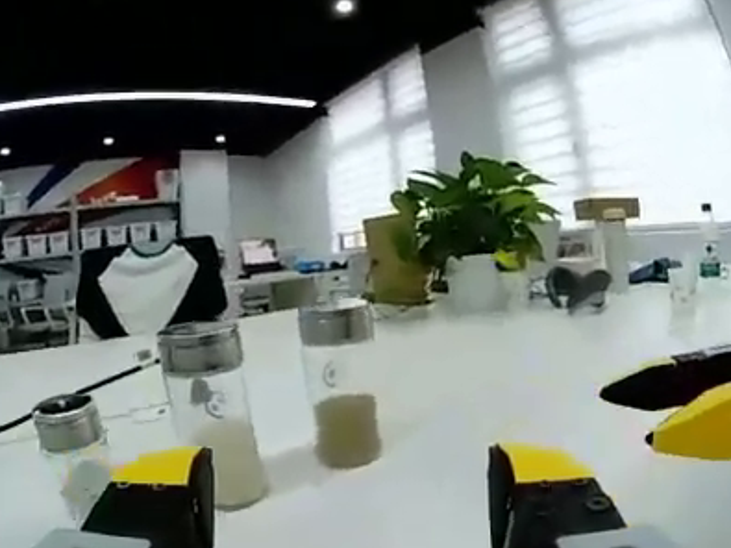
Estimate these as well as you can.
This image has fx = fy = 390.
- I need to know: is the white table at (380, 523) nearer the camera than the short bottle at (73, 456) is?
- Nope
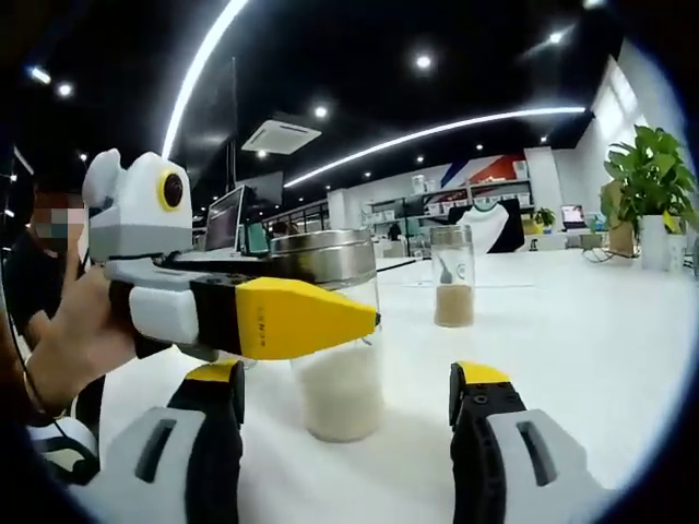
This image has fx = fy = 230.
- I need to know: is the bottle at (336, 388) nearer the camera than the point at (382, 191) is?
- Yep
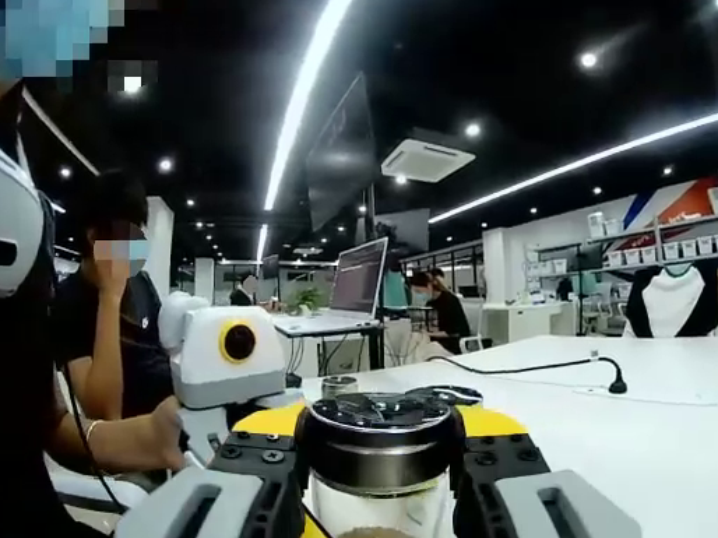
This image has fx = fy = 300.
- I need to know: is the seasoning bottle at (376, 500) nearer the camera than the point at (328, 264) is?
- Yep
